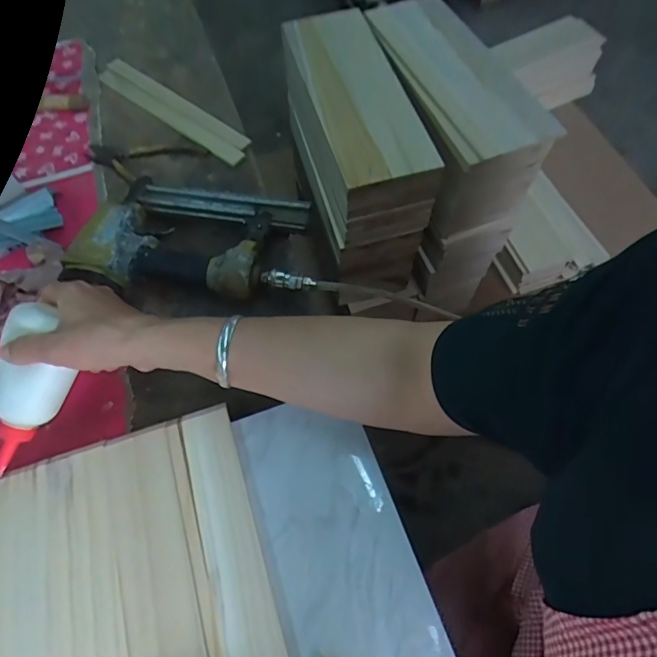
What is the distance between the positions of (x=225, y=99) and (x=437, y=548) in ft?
3.23

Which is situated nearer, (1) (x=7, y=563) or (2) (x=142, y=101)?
(1) (x=7, y=563)

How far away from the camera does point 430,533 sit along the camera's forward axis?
3.474 feet

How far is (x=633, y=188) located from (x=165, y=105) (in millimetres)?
1010

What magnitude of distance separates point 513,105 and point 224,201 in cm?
34.7

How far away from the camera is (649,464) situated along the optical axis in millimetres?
221

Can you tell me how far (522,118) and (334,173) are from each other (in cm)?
24.7

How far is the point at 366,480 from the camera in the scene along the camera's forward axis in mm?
408

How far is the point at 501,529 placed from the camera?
492mm

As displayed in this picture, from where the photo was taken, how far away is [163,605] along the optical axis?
37.0 centimetres

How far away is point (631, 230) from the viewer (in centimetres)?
110.0

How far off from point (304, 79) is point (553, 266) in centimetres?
49.8

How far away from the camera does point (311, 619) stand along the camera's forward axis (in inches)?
14.39

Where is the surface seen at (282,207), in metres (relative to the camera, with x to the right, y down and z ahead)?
(-0.051, -0.136, 0.525)

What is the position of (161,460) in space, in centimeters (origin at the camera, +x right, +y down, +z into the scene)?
(-14.9, 11.7, 41.5)

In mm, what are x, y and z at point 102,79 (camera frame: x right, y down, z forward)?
(-322, -355, 666)

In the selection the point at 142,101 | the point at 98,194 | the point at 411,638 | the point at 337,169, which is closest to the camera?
the point at 411,638

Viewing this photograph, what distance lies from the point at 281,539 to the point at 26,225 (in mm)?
456

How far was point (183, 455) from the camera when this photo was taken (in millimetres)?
418

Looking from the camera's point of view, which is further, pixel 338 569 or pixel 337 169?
pixel 337 169

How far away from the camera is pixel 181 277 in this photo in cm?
49.1

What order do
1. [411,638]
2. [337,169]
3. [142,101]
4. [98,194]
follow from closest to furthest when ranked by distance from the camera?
[411,638] < [337,169] < [98,194] < [142,101]

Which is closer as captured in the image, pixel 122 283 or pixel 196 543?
pixel 196 543
